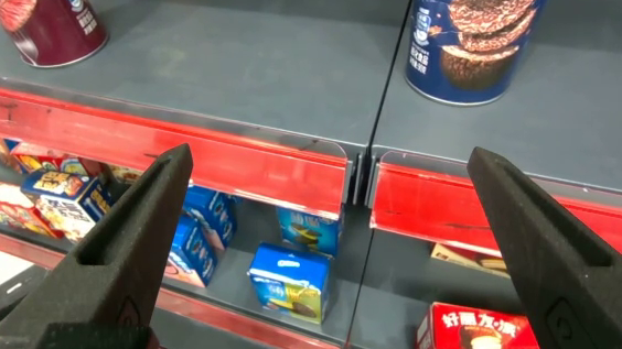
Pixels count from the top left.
Operator: i need the depth for point x=441, y=254
Measure in m. Answer in JSON.
Robot: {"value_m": 0.610}
Operator: Checking: how far is point x=474, y=142 from my camera right now? Measure in m. Answer in JSON.
Robot: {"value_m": 0.215}
Operator: Is point x=444, y=64 less than 0.12 m away from where the picture was taken? Answer in JSON.
Robot: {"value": false}
Operator: Is point x=280, y=324 located more distant from the camera compared to point x=516, y=84? Answer in JSON.
Robot: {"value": true}
Operator: Point x=496, y=175 vs point x=497, y=36: is the first one farther from the camera? Answer in JSON.
Robot: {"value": false}
Operator: Judging from the image, how far is point x=441, y=254 from point x=444, y=64? Measure in m. Answer in JSON.
Robot: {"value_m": 0.461}
